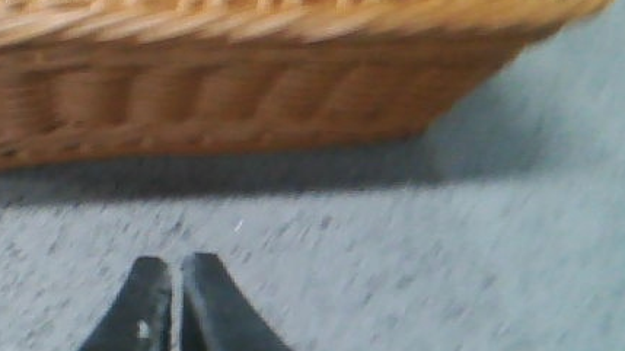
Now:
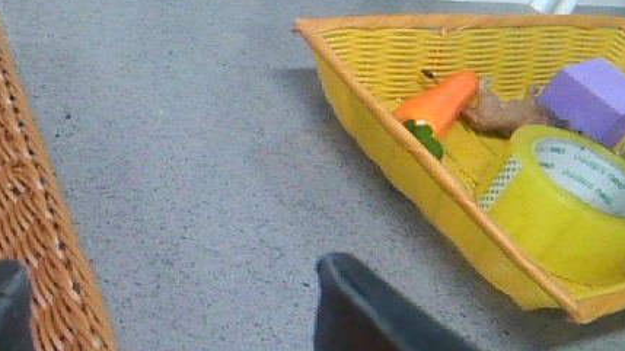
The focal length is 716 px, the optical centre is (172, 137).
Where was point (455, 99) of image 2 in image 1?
out of view
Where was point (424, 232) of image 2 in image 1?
out of view
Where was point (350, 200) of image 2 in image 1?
out of view
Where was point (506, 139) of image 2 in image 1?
out of view
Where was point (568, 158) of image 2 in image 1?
out of view
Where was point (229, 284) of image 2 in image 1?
out of view
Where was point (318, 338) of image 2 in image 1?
on the gripper
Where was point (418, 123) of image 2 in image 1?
out of view
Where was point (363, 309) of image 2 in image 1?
on the gripper
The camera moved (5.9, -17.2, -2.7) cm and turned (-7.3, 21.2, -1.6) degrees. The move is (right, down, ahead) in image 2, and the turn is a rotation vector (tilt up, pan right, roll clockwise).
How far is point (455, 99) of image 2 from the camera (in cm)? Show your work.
Same point in image 1: out of view, so can't triangulate
Depth ≈ 56.5 cm
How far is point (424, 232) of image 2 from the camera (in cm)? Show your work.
Same point in image 1: out of view, so can't triangulate
Depth ≈ 49.0 cm
